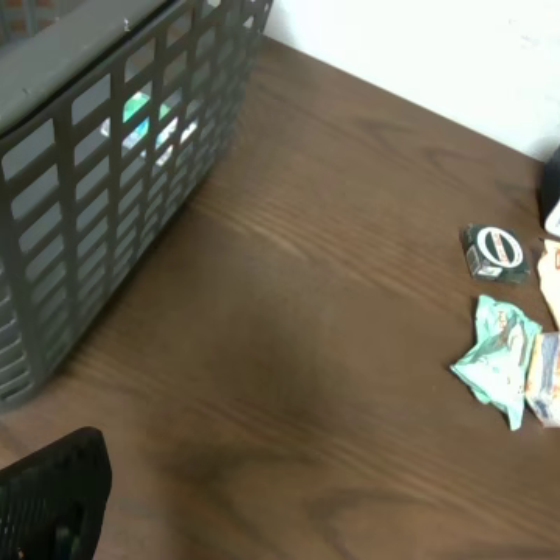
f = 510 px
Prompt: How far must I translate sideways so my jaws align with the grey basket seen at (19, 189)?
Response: Left 11.4 centimetres

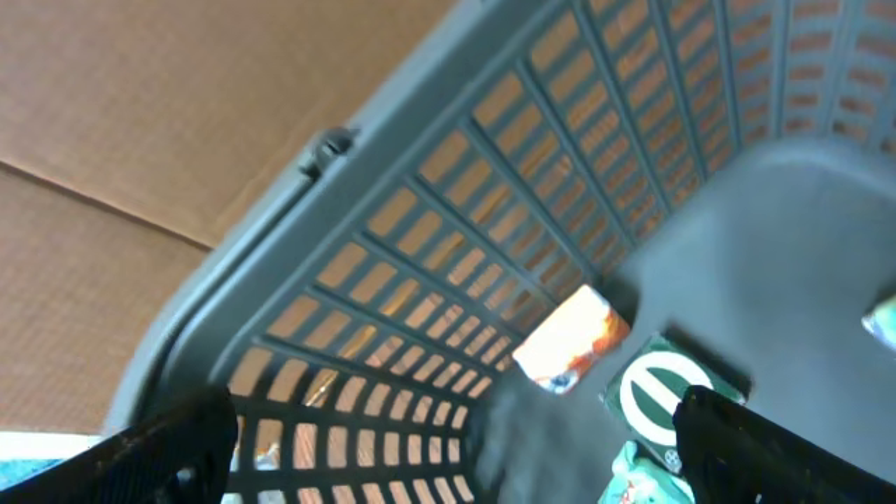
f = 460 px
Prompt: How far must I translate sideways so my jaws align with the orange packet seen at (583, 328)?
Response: Right 8.9 centimetres

